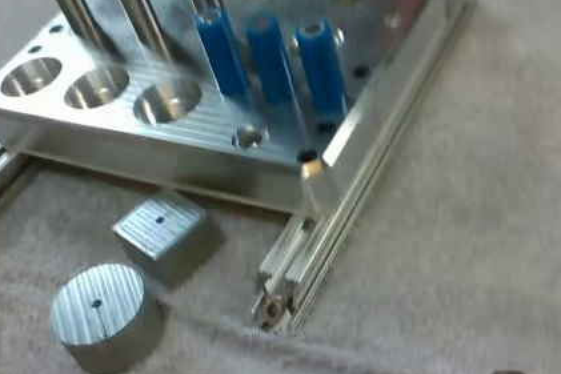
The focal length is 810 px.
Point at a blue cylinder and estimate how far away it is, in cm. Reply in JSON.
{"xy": [315, 37], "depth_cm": 39.8}
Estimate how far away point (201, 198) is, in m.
0.479
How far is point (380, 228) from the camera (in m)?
0.444
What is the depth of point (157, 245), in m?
0.427
